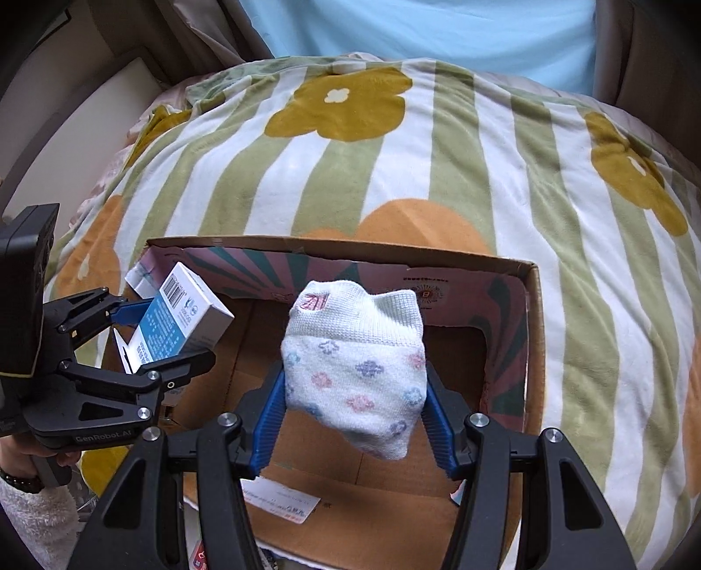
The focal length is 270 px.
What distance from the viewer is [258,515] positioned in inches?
4.28

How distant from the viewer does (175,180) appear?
33.6cm

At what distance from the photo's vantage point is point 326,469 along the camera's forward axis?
0.602 feet

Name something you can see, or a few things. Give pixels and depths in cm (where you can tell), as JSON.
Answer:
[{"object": "rolled white sock", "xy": [355, 364], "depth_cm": 9.8}, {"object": "light blue cloth", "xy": [416, 34]}, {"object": "blanket", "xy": [460, 175], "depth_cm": 27.4}]

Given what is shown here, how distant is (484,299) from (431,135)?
10.58 inches

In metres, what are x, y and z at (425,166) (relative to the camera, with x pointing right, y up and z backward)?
(0.091, 0.158, -0.286)

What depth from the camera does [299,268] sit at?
0.593 ft

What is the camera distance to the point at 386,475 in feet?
0.574

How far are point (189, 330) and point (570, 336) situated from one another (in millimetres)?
293

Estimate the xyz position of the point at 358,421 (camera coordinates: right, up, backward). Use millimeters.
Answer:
(4, -44, -92)

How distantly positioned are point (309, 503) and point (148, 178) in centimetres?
51.5

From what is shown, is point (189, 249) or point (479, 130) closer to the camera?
point (189, 249)

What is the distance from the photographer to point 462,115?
0.319 meters

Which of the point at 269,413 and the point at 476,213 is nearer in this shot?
the point at 269,413

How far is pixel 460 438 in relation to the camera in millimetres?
69

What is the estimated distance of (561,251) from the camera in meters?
0.219

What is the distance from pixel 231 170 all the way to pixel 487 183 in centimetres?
33.7

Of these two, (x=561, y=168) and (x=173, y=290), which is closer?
(x=173, y=290)
